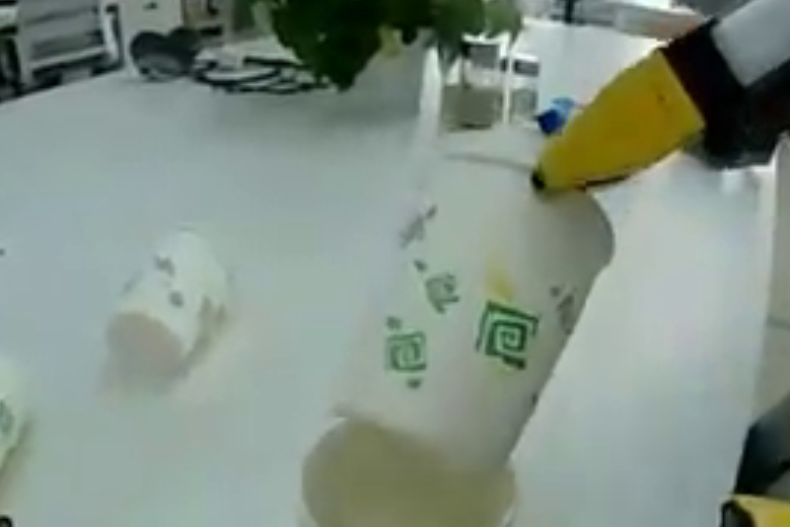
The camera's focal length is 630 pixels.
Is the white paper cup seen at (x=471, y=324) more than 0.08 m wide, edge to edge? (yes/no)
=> No
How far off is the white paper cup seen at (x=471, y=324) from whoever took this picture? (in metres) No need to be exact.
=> 0.17 m
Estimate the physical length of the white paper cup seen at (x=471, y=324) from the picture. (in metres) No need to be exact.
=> 0.08 m
